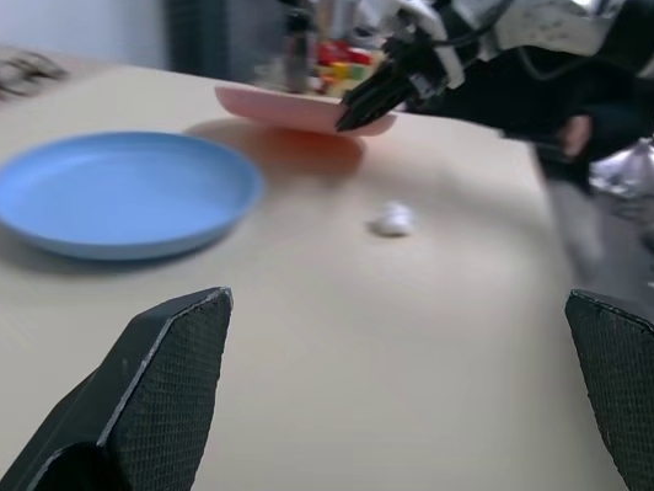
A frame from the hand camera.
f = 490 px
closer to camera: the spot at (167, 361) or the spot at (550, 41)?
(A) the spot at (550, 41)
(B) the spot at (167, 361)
B

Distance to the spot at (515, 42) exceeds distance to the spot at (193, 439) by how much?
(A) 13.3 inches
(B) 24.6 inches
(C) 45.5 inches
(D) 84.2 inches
A

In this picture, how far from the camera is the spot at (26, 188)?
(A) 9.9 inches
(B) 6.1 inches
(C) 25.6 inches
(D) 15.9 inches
D

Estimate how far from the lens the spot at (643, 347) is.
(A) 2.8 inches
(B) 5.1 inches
A

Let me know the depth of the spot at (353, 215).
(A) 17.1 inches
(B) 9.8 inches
A

